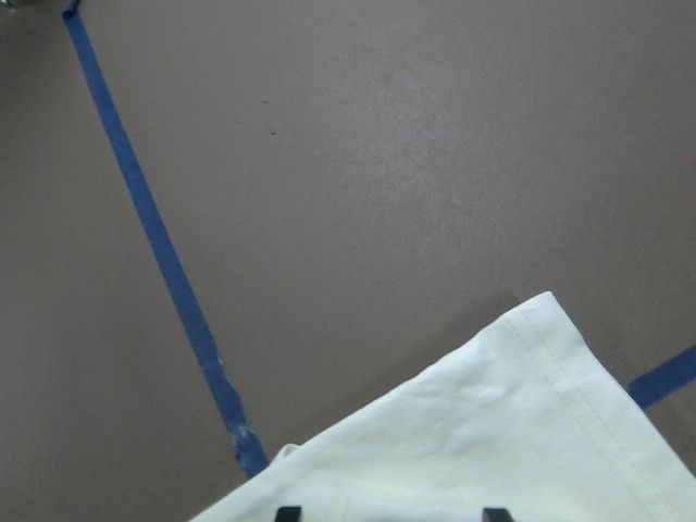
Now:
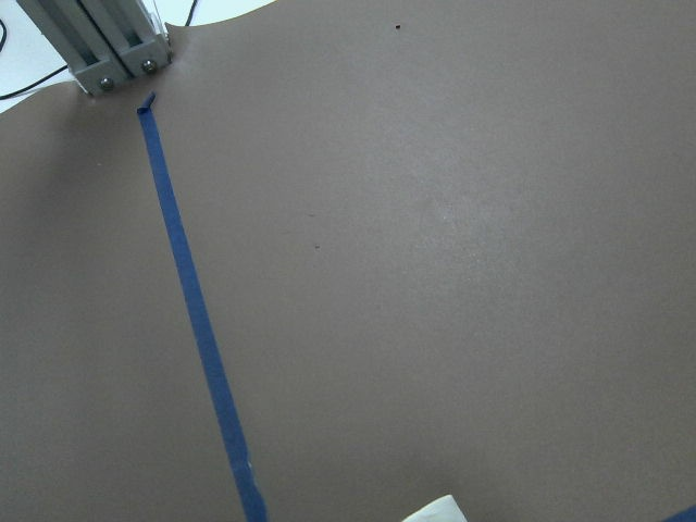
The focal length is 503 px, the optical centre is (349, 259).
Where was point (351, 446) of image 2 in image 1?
[329, 329]
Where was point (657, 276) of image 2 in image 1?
[643, 120]
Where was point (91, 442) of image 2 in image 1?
[44, 360]
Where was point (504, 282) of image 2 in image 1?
[480, 144]
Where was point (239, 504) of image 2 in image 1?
[213, 402]
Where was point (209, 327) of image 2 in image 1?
[163, 229]
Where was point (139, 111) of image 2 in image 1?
[65, 15]
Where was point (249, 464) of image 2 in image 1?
[220, 361]
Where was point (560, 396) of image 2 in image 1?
[549, 251]
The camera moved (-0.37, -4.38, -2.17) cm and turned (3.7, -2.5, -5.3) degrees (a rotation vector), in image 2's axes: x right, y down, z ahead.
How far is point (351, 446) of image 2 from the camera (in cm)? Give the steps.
Match in image 1: (329, 329)
Lens distortion: small
With the camera's turn undone = (329, 329) rotated by (-3.7, 2.5, 5.3) degrees = (343, 361)
Disparity in y = 361 - 446 = -85 px
Pixels from centre = 361 - 259 = 102 px
Depth = (focal length * move down - pixels from centre * move ahead) / disparity = (503 * (-4.38) - 102 * (-2.17)) / (-85) = (-2203.14 - (-221.34)) / (-85) = -1981.8 / (-85) = 23.3 cm
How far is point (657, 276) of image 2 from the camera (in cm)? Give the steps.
Match in image 1: (643, 120)
Lens distortion: small
With the camera's turn undone = (643, 120) rotated by (-3.7, 2.5, 5.3) degrees = (679, 180)
Disparity in y = 180 - 276 = -96 px
Pixels from centre = 180 - 259 = -79 px
Depth = (focal length * move down - pixels from centre * move ahead) / disparity = (503 * (-4.38) - (-79) * (-2.17)) / (-96) = (-2203.14 - 171.43) / (-96) = -2374.57 / (-96) = 24.7 cm
